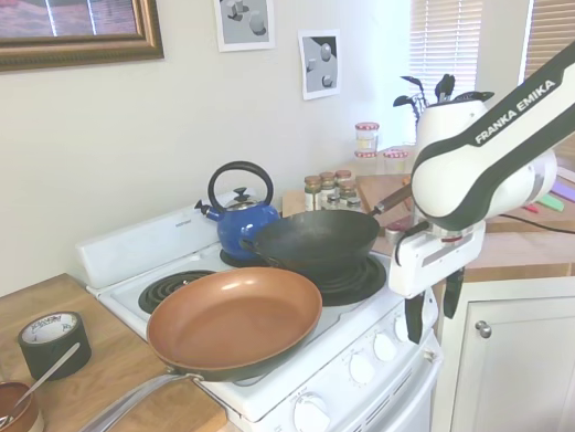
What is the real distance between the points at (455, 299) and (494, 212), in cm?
26.0
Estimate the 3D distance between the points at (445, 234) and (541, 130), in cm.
23.5
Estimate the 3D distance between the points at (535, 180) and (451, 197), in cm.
11.2
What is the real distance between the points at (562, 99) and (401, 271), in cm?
28.9
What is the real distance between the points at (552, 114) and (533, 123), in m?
0.02
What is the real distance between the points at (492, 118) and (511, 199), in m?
0.11
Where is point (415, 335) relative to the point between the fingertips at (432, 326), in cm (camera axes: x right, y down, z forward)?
-3.7, 0.6, -3.1
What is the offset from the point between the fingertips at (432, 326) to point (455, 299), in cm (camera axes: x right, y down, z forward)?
3.8, -4.2, 0.3
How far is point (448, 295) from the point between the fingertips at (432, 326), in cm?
5.7
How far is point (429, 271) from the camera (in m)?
0.61
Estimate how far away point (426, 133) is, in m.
0.57
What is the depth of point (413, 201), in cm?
62.2
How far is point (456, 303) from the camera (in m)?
0.70
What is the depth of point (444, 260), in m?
0.63
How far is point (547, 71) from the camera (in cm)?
37.3
